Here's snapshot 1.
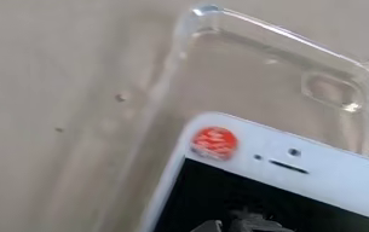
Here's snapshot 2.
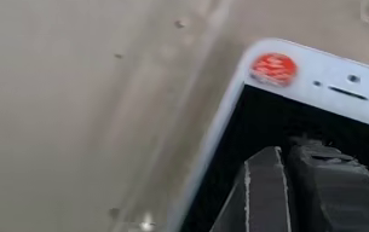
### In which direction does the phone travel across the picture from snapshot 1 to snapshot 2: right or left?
right

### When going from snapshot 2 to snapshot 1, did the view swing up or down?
up

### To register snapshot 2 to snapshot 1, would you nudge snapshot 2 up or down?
down

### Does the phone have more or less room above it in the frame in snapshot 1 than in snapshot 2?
more

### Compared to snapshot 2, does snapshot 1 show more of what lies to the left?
no

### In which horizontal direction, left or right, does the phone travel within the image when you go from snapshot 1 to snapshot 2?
right

